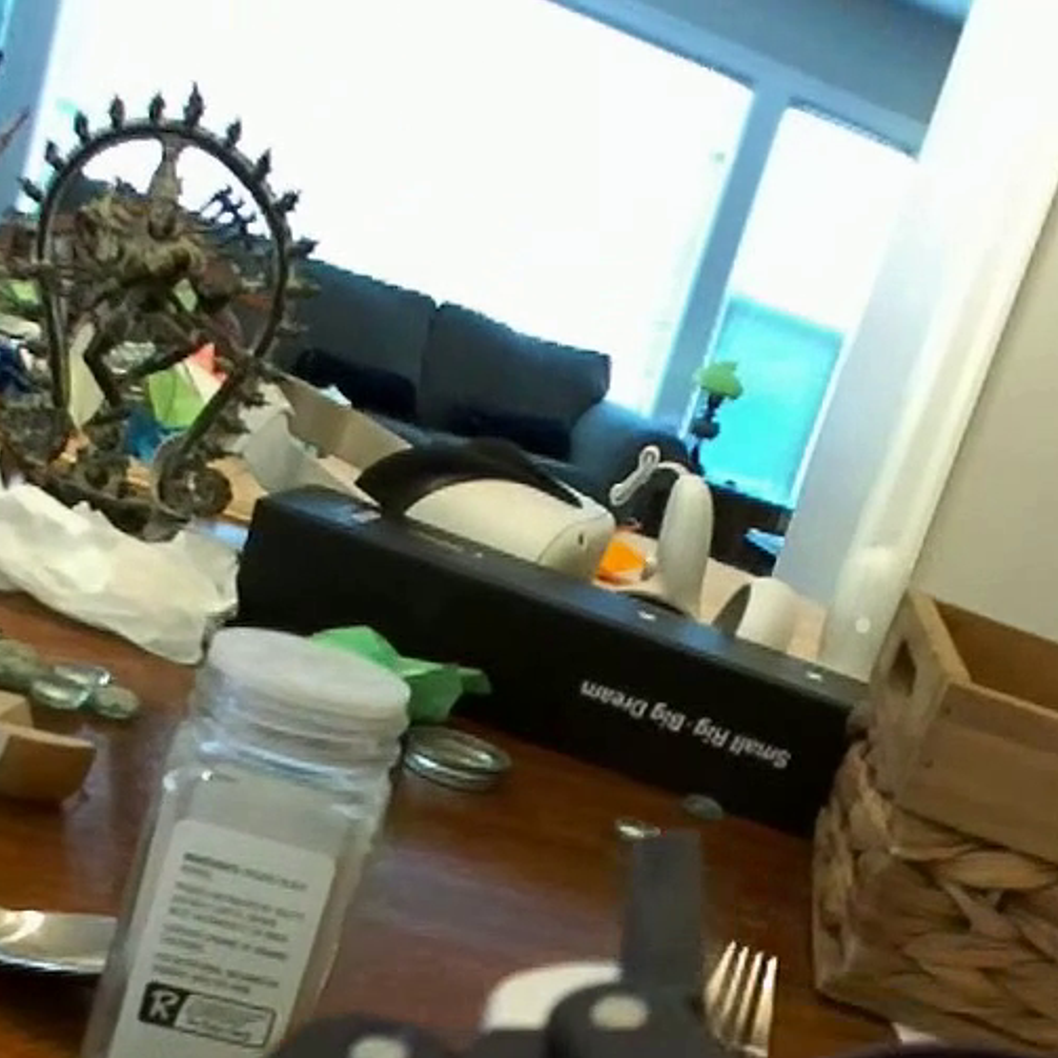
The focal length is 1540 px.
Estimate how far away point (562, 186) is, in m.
3.836
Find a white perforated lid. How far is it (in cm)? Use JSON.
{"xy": [320, 693], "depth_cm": 28.5}
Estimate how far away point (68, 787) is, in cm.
46.0
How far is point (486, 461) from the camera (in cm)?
82.0
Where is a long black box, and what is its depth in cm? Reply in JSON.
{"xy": [703, 714], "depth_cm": 70.3}
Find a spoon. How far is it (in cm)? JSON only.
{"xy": [30, 939], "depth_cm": 36.0}
